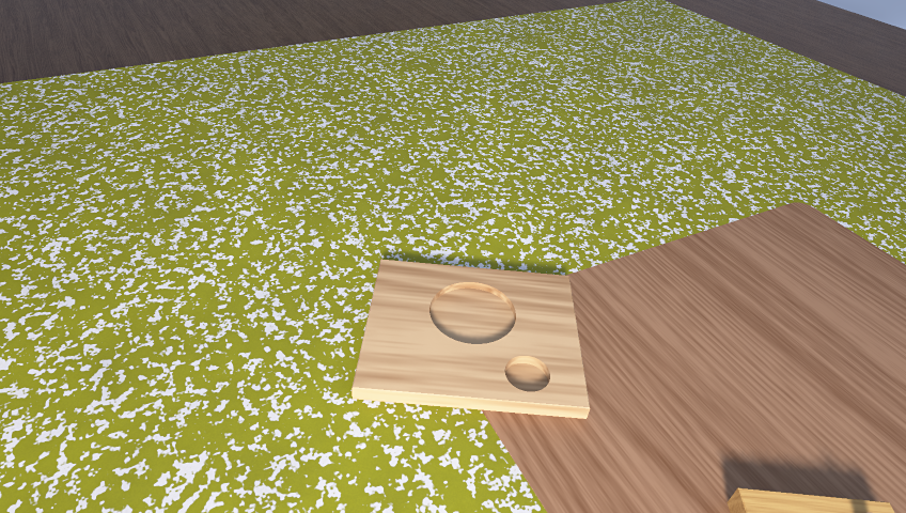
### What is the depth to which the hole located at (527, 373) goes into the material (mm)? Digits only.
6

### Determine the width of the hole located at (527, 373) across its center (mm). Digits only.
24

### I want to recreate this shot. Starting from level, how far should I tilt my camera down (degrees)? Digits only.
40

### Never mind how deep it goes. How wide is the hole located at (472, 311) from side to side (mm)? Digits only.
50

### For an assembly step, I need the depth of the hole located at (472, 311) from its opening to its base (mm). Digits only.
5

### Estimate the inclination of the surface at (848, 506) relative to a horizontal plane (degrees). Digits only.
0

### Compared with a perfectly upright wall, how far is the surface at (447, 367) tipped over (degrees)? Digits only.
90

